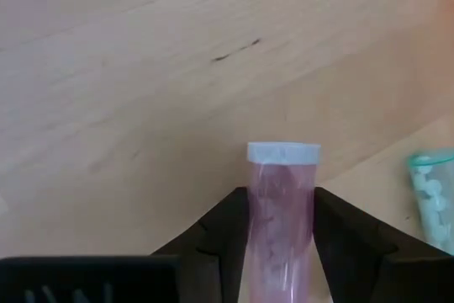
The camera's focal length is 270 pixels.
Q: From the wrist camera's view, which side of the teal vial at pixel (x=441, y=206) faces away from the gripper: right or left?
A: Right.
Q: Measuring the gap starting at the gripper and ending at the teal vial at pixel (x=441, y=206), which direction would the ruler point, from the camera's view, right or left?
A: Right.
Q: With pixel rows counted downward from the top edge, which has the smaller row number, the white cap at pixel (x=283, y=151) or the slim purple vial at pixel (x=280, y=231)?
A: The white cap.
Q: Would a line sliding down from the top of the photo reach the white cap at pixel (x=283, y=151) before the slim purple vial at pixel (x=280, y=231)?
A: Yes.
